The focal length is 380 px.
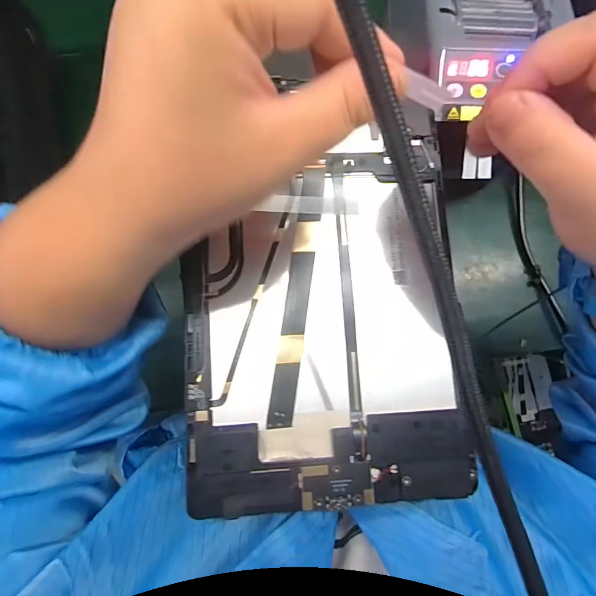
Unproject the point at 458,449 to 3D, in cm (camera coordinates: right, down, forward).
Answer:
(8.3, 7.8, 19.4)

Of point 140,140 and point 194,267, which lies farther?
point 194,267

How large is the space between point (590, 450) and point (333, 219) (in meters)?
0.24

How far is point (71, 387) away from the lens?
15.0 cm

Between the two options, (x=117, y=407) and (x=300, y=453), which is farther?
(x=117, y=407)

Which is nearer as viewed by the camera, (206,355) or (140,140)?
(140,140)

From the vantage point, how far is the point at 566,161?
0.419 feet

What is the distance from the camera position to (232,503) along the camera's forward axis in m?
0.18

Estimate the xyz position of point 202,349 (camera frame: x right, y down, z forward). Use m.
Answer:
(-0.049, 0.026, 0.193)

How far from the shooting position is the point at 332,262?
0.684ft

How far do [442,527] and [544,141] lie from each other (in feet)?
0.64

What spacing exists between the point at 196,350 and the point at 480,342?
0.29 metres

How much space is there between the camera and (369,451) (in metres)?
0.19

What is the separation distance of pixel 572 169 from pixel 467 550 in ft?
0.60

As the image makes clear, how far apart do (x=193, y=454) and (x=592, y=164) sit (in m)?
0.20

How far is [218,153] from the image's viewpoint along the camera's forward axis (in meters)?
0.11

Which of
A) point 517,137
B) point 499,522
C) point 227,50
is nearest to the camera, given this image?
point 227,50

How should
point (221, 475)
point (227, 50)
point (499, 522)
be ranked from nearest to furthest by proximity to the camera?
point (227, 50) → point (221, 475) → point (499, 522)

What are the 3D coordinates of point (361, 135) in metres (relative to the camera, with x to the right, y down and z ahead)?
(0.038, -0.095, 0.221)

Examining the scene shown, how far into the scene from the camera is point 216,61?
96 mm

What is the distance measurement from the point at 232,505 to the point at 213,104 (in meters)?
0.17

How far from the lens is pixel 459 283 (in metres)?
0.37

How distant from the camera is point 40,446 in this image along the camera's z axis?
0.18 metres
